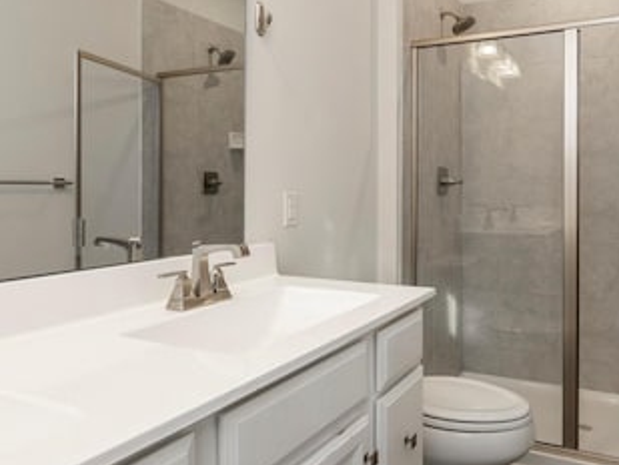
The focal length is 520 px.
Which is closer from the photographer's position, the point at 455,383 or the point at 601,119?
the point at 455,383

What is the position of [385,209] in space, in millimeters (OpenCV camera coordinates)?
(348, -104, 2260)

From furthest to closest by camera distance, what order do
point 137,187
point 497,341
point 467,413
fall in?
point 497,341
point 467,413
point 137,187

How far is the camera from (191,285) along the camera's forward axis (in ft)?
4.40

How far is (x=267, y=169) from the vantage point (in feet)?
5.38

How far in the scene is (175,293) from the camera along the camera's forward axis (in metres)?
1.30

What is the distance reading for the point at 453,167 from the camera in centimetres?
257

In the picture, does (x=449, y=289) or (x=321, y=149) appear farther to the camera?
(x=449, y=289)

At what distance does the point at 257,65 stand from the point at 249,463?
1132 mm

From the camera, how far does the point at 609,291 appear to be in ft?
8.03

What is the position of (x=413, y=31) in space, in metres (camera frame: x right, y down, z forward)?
(0.49, -0.94, 2.31)

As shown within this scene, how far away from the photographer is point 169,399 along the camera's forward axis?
2.43 feet

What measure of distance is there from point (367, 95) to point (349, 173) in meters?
0.39

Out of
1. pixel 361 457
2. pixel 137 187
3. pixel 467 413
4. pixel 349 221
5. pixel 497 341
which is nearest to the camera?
pixel 361 457

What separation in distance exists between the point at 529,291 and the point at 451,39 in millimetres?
1258

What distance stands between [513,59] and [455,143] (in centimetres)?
50

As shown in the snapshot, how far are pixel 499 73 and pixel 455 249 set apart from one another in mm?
910

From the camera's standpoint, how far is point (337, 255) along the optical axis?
78.3 inches

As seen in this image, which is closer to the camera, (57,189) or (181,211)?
(57,189)

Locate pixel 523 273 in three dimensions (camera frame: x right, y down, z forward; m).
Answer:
(1.05, 0.20, 2.42)

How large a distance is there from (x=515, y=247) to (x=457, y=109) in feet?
2.48

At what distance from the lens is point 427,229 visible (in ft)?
7.97

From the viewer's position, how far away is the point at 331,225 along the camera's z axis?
6.39 ft
